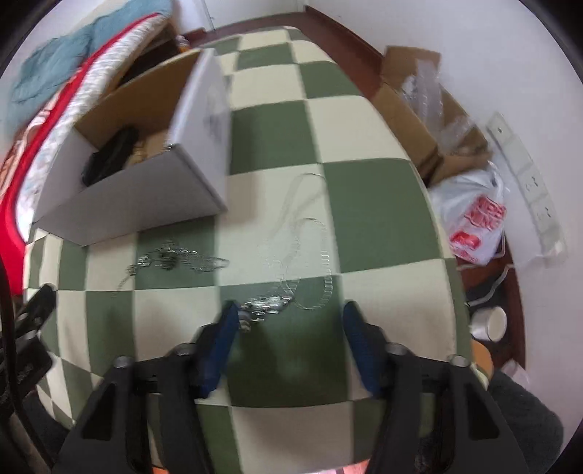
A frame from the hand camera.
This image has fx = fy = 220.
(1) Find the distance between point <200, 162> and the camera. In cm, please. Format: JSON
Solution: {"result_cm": 10.4}
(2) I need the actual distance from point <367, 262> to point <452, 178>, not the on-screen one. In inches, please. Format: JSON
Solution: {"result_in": 21.3}
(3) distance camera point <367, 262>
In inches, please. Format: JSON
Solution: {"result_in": 5.1}
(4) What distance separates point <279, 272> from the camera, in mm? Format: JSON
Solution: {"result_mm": 134}
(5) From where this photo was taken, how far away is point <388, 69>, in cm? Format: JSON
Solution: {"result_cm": 48.5}
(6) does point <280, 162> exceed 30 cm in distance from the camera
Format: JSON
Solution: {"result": false}
